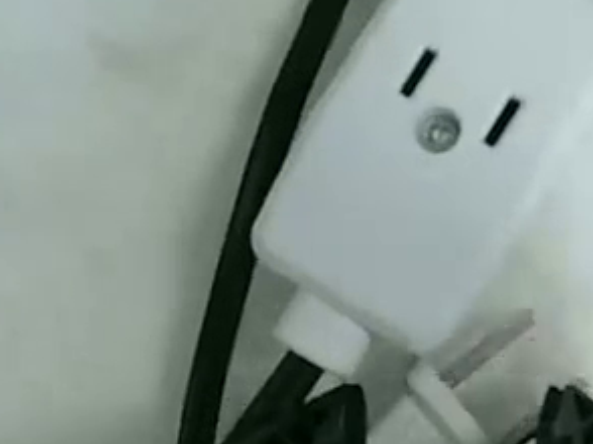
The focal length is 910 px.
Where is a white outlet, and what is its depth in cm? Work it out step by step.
Position in the image: (404, 192)
Endpoints: (336, 78), (538, 197)
Size in the image = sqrt((538 - 336)^2 + (197 - 78)^2) = 234 px
Real size: about 3.1 cm
Depth = focal length * real size / size in the image = 910 * 3.1 / 234 = 12.1 cm
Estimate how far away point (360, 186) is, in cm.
12.1
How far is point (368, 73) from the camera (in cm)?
12.1
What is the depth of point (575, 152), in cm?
13.7
